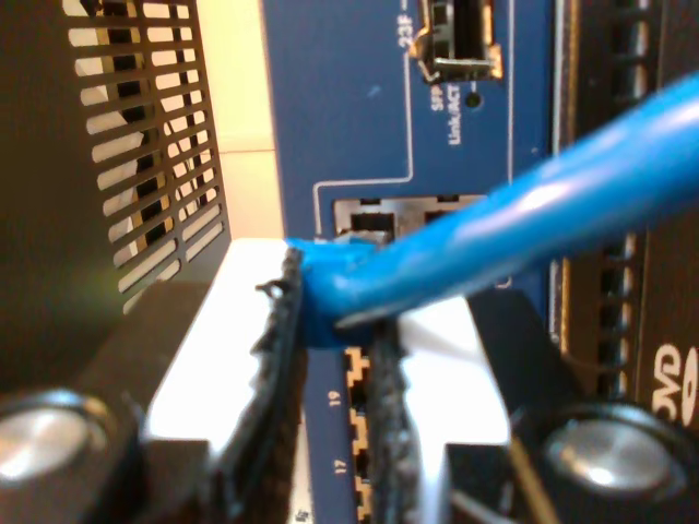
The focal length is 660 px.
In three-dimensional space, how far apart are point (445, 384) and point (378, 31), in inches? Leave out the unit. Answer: 2.3
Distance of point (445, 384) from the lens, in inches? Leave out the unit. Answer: 2.9
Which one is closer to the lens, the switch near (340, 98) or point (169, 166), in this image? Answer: switch near (340, 98)
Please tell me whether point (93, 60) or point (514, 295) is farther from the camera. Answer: point (93, 60)
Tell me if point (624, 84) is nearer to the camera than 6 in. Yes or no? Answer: yes
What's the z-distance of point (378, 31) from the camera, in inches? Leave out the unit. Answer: 4.1
